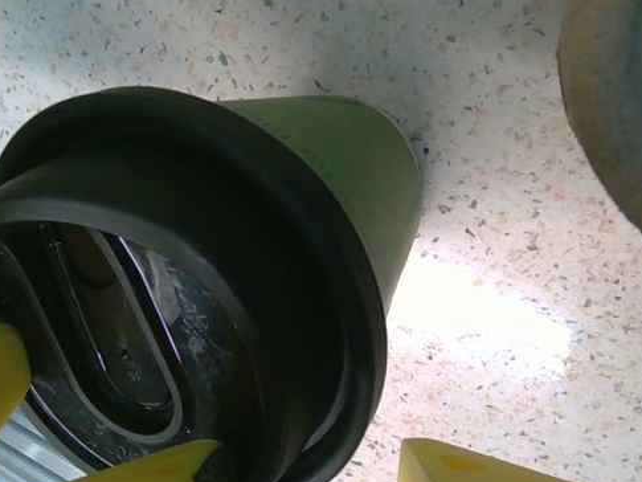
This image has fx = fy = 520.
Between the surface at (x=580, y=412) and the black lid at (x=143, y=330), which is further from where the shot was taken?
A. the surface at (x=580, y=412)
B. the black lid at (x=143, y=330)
A.
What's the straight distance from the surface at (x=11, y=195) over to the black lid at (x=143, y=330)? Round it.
3 cm
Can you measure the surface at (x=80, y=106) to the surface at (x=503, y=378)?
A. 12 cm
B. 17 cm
B.
